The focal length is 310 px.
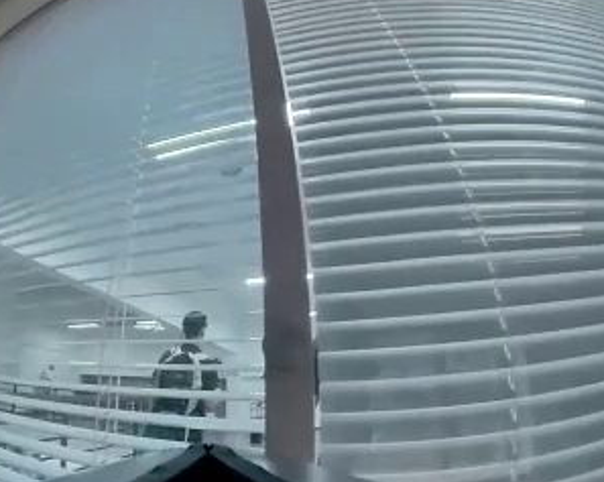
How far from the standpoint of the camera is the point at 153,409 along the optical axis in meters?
0.204

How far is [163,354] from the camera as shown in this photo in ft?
0.735

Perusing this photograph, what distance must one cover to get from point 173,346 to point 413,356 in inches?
7.21

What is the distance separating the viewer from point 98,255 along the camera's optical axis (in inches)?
10.62

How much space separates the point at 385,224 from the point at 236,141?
16.7 cm

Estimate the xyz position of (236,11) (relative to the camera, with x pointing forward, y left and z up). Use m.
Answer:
(0.436, 0.078, 0.366)

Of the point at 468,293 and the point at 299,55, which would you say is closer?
the point at 468,293

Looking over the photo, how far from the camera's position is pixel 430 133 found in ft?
0.952

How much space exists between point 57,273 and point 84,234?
5.4cm

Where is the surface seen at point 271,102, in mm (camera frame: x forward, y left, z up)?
(317, 26, 144)

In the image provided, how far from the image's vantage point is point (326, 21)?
389 mm

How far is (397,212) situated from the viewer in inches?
10.04

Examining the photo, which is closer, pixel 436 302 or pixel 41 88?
pixel 436 302

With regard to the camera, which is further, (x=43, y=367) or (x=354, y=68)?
(x=354, y=68)

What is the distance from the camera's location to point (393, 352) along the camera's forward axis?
207 millimetres

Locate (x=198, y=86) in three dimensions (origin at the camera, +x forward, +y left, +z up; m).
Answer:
(0.363, 0.120, 0.201)

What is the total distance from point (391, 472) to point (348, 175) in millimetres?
226

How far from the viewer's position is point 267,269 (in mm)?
234

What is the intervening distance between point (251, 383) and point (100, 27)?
0.763 m

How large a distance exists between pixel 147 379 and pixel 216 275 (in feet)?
0.354

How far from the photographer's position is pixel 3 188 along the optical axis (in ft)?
1.118
